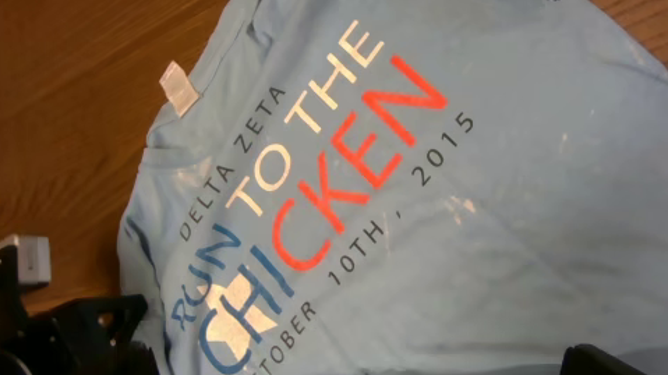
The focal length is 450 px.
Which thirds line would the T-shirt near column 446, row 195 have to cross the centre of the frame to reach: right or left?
left
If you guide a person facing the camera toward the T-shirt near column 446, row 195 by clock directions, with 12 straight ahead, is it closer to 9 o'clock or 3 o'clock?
9 o'clock
